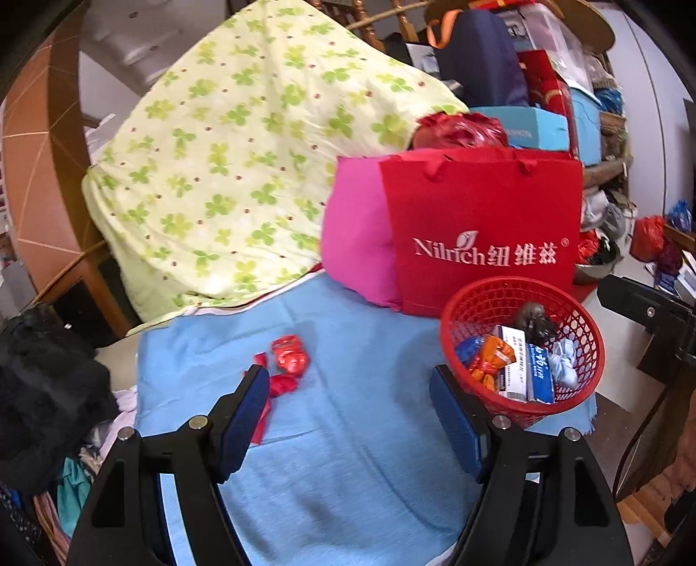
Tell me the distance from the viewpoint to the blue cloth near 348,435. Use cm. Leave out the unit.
37

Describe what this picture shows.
Two black gripper jaws reach over a blue-covered surface holding a red ribbon-like item, a plastic basket of small items and a large shopping bag, with clutter piled around it.

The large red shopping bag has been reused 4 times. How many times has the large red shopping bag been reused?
4 times

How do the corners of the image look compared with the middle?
The corners are dark, while the middle is brighter.

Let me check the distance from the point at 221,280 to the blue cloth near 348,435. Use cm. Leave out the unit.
74

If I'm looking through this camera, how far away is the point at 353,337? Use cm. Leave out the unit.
56

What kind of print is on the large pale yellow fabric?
Green clover-like leaves

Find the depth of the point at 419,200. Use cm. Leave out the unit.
39

